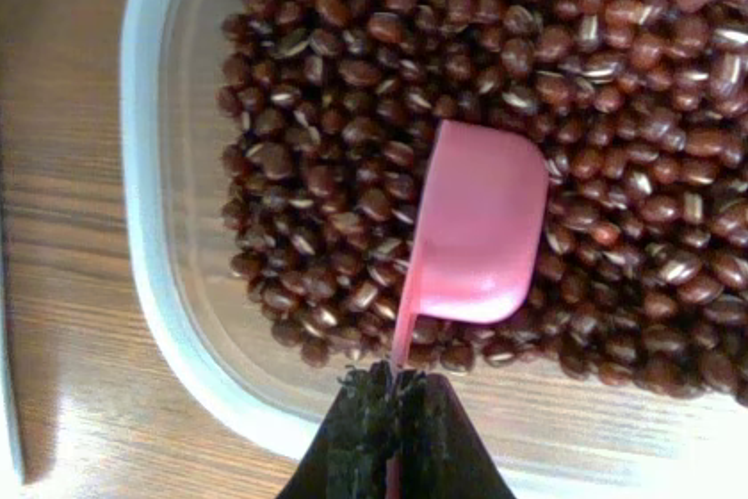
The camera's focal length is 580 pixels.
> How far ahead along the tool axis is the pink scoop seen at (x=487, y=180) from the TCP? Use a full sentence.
Only counting the approach direction, the pink scoop seen at (x=487, y=180) is forward of the fingertip plane by 3.6 centimetres.
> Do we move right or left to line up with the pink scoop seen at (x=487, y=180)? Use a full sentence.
With respect to the fingers, the pink scoop seen at (x=487, y=180) is located on the right.
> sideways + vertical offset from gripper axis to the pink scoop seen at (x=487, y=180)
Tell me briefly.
You'd move 1.6 centimetres right and 2.4 centimetres up.
